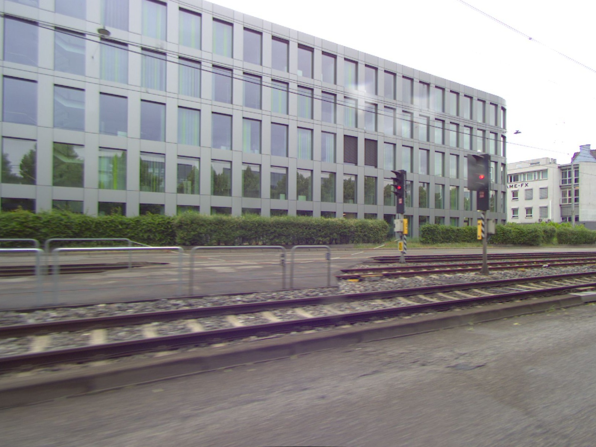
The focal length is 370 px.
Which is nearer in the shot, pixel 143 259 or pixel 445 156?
pixel 143 259

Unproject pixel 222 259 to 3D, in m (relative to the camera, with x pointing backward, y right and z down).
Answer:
(-13.30, -2.72, 1.25)

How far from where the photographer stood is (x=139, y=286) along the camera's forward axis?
23.2ft

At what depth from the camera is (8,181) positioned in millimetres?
22230

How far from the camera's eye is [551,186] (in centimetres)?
6040

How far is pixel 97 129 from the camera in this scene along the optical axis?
24567 millimetres

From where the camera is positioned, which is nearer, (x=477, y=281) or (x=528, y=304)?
(x=528, y=304)

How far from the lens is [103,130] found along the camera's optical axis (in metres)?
24.7

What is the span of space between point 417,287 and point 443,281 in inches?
39.9

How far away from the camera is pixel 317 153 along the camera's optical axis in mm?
33003

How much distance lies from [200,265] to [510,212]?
68.9 metres

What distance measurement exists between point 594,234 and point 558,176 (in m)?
22.6

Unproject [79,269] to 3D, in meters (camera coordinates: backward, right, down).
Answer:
(-9.67, -5.69, 1.15)

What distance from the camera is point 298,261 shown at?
12852 millimetres

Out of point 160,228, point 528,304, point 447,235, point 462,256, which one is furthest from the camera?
point 447,235

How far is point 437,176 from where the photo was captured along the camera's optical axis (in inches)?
1608

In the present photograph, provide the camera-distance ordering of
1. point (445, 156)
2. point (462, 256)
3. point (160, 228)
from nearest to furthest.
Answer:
1. point (462, 256)
2. point (160, 228)
3. point (445, 156)

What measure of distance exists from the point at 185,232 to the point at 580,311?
18.4 metres

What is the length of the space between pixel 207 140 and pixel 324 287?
22.6 meters

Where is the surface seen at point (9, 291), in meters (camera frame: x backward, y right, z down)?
(-6.37, -4.94, 1.12)

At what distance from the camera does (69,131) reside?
78.0 ft

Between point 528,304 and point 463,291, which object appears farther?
point 463,291

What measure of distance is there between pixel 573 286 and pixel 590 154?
73.8 m
